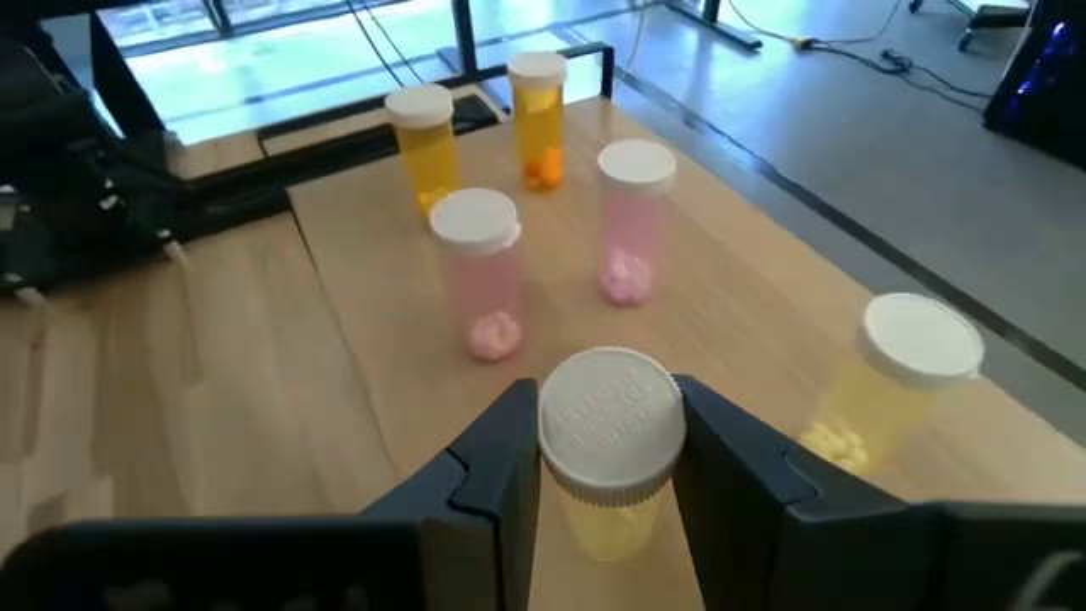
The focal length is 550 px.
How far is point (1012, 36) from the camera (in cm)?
274.8
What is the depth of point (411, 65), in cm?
270.8
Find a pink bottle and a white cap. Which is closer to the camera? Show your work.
Pink bottle: at (472, 218), depth ≈ 16.8 cm
White cap: at (613, 421), depth ≈ 9.0 cm
Compare the depths: 9.0 < 16.8
Closer to the camera: white cap
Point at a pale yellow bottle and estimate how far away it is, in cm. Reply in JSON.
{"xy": [918, 353], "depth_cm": 12.8}
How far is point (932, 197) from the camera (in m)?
1.90
